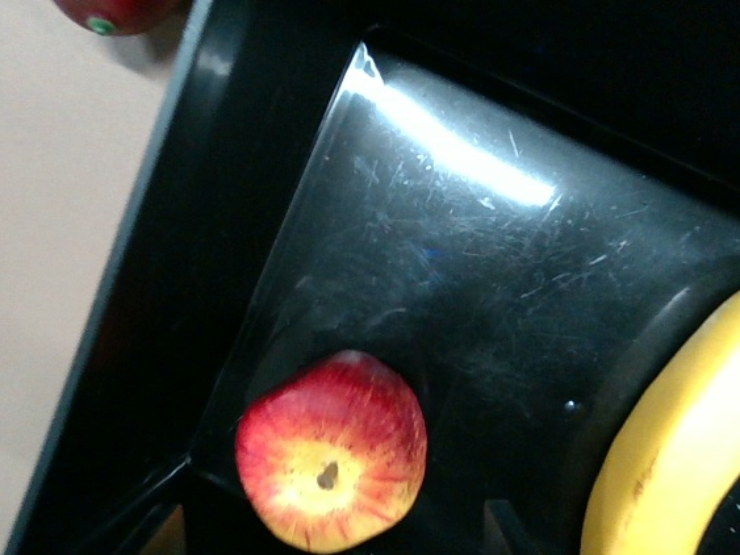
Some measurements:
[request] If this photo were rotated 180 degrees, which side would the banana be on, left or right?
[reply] left
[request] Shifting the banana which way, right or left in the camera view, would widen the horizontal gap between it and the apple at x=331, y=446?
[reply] right
